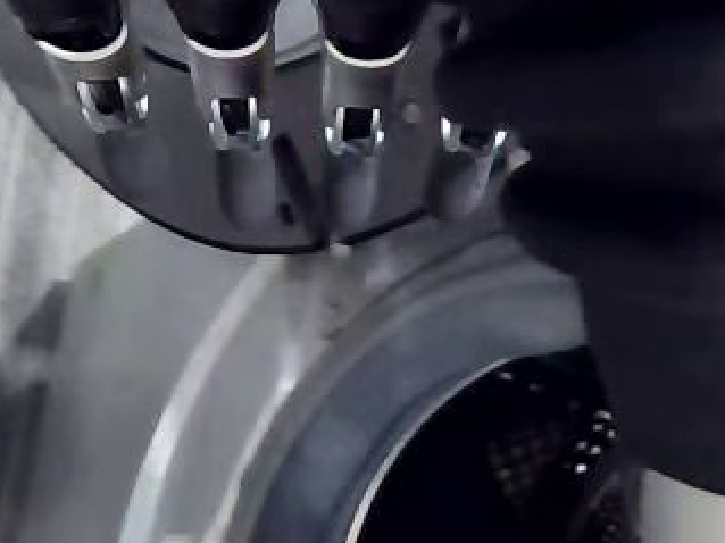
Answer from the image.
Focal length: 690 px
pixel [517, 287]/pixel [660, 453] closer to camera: pixel [660, 453]
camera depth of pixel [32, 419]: 21.1 inches
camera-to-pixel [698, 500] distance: 2.6 inches
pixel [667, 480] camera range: 2.7 inches
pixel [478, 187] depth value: 6.7 inches
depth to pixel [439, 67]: 2.9 inches
